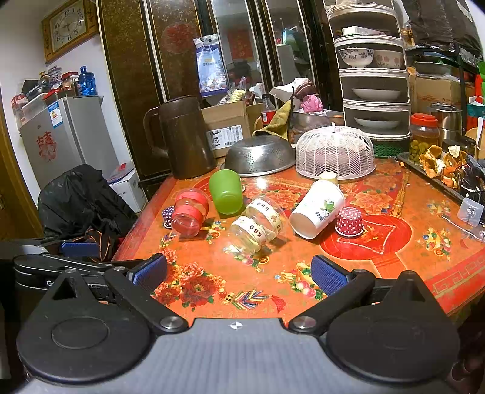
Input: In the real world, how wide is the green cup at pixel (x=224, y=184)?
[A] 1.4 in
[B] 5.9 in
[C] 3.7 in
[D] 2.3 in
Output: [D] 2.3 in
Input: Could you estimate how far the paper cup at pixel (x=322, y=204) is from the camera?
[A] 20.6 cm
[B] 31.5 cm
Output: [B] 31.5 cm
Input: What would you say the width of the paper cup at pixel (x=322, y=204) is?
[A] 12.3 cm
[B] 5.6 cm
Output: [B] 5.6 cm
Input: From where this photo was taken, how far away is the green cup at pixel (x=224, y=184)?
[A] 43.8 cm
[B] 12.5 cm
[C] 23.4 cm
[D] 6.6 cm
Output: [A] 43.8 cm
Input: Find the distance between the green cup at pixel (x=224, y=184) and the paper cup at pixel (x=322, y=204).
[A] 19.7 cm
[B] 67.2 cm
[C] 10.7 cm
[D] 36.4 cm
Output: [A] 19.7 cm
